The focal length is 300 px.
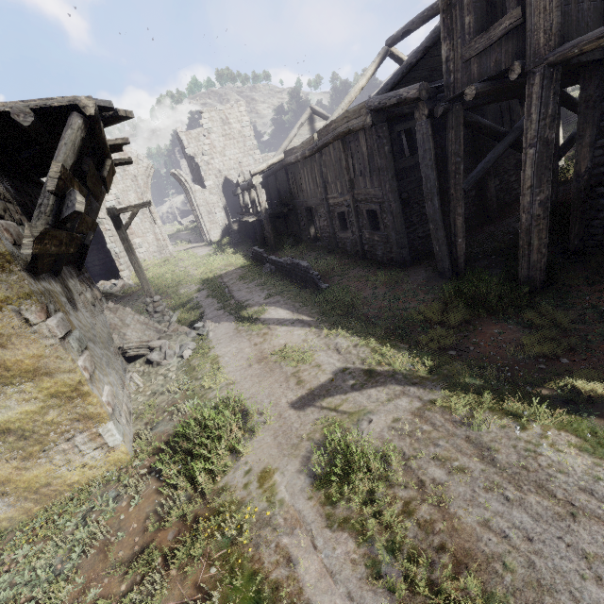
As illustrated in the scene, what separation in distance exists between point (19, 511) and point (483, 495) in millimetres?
7225

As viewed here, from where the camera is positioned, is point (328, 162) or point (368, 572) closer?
point (368, 572)

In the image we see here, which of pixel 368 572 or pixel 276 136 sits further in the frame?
pixel 276 136

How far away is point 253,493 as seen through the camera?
447 cm

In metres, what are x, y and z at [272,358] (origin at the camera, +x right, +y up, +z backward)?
(-0.77, -1.45, -7.82)

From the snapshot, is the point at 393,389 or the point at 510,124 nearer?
the point at 393,389

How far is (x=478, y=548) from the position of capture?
3164 mm

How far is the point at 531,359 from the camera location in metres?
5.52

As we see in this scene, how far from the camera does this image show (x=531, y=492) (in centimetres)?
349

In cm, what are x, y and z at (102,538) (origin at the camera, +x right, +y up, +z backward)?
(-297, -351, -449)

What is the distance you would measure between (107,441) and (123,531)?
5.38ft

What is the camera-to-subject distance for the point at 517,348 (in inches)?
229

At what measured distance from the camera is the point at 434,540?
3.33 meters

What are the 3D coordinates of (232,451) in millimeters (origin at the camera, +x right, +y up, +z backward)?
(-1215, -2620, -5289)

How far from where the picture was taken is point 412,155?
11109 mm

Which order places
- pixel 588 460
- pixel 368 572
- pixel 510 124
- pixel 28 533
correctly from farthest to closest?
pixel 510 124
pixel 28 533
pixel 588 460
pixel 368 572

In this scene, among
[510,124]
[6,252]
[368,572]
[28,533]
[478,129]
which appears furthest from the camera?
[510,124]

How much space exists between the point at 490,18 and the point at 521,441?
10493 mm

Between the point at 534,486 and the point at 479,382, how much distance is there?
200 cm

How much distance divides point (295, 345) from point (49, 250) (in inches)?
217

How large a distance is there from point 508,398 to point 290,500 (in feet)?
12.2

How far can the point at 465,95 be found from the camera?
8.15 m

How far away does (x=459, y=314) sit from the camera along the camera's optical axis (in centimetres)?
723
